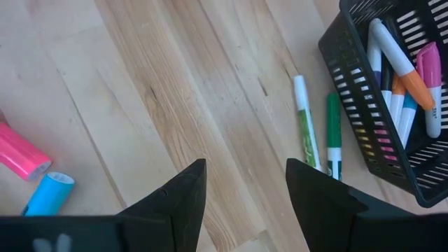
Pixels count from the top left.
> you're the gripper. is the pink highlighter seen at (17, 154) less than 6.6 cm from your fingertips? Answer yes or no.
No
